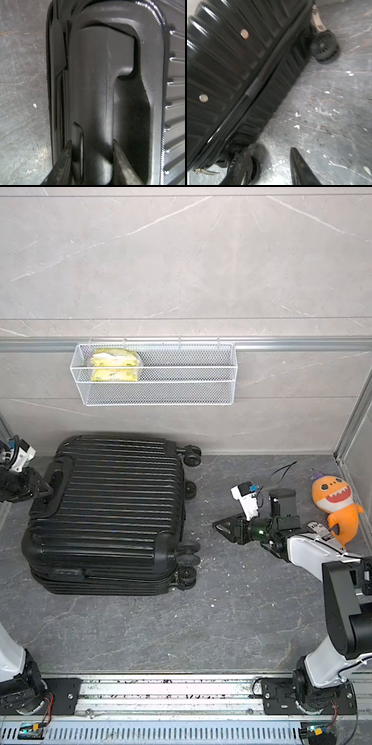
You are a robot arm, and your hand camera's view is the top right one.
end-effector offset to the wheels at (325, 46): 11.0 centimeters to the right, 7.2 centimeters up, 17.5 centimeters forward
